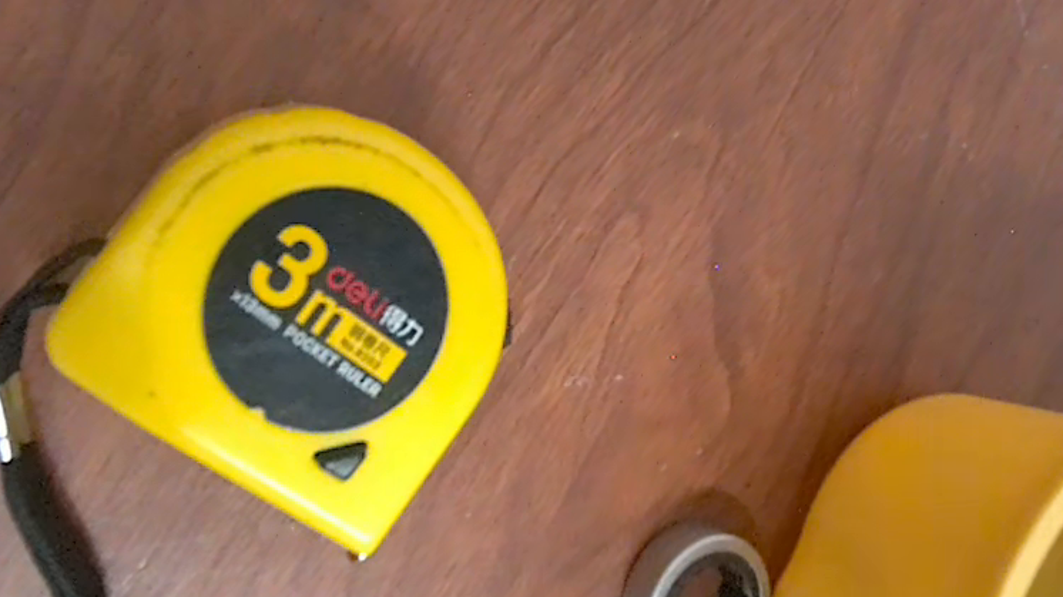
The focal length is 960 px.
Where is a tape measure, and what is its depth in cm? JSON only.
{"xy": [284, 314], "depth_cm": 13.8}
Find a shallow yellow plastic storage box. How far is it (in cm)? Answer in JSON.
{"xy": [1025, 576], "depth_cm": 16.8}
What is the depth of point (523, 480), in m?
0.189
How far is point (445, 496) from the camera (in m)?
0.181
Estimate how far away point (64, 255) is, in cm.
13.4
